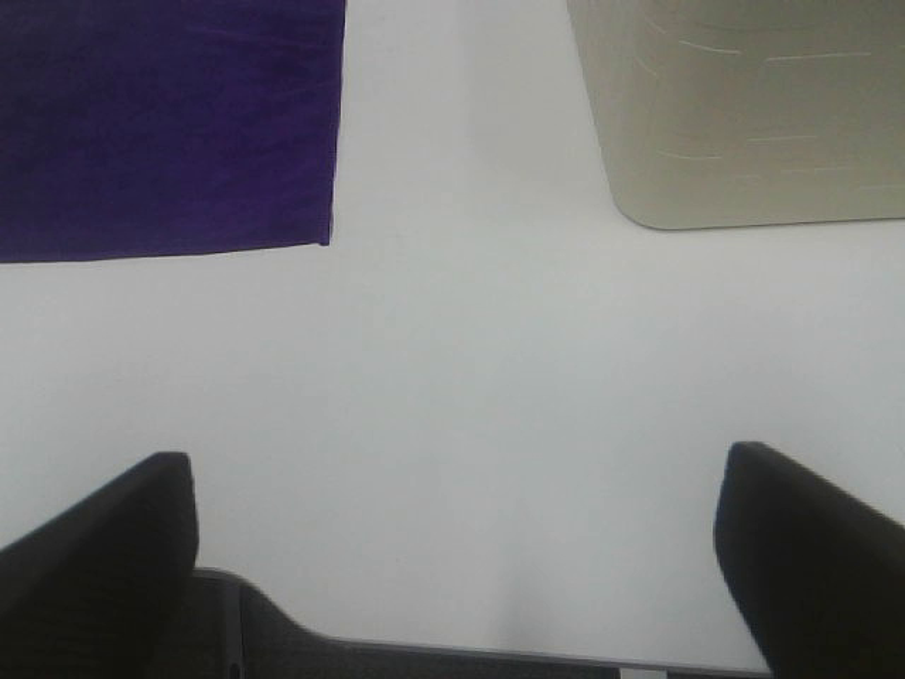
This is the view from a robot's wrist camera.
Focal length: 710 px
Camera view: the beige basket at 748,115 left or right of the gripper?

Should be right.

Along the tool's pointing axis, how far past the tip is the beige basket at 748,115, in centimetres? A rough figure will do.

About 25 centimetres along the axis.

